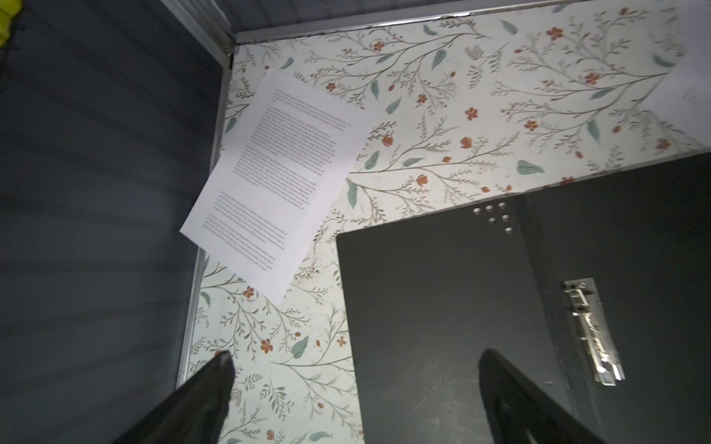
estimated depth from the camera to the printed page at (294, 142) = 390 mm
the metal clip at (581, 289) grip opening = 29 mm
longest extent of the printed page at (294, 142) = 295 mm
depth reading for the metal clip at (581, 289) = 284 mm
